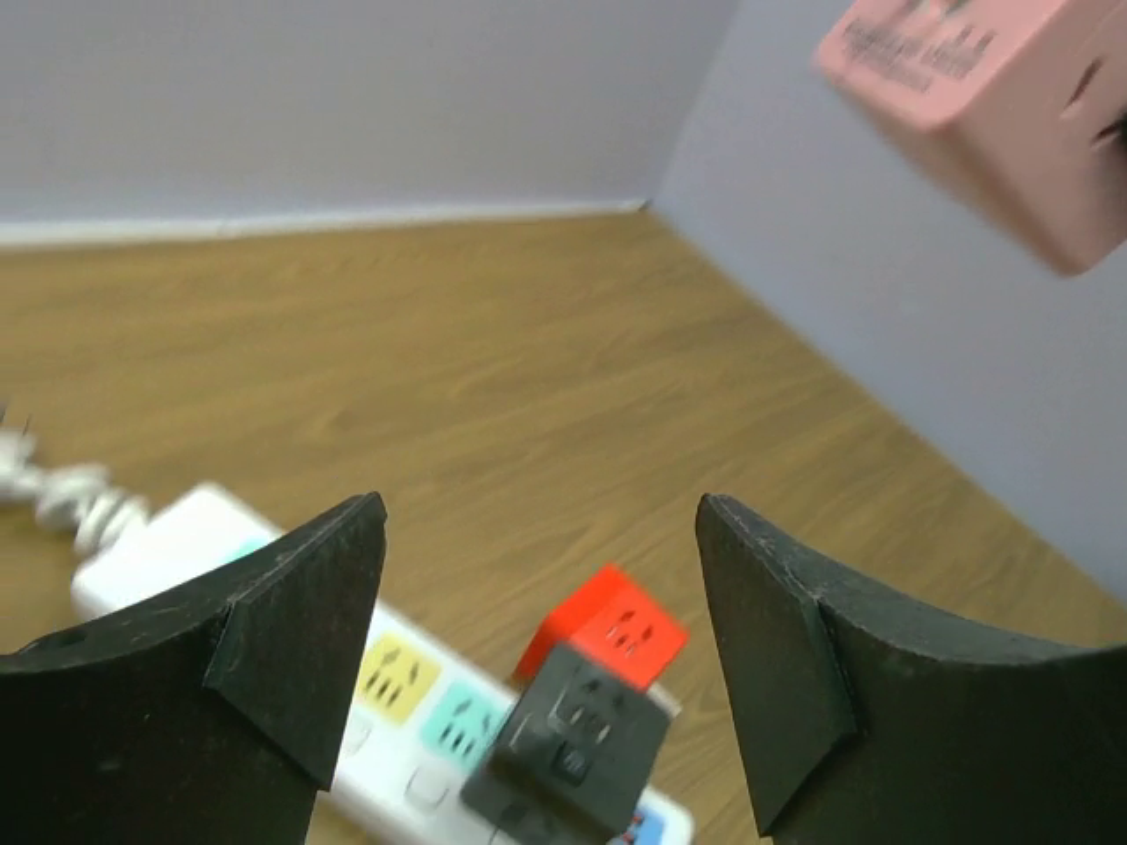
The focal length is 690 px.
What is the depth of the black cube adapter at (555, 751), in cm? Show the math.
Physical size ≈ 5.7 cm
Endpoints: (506, 721), (636, 802)
Size in pixels = √((636 - 506)² + (802 - 721)²) = 153 px
Depth = focal length × physical size / size in pixels = 690 × 5.7 / 153 = 25.7 cm
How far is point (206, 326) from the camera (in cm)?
48.6
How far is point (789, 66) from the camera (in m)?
0.755
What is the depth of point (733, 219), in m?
0.854
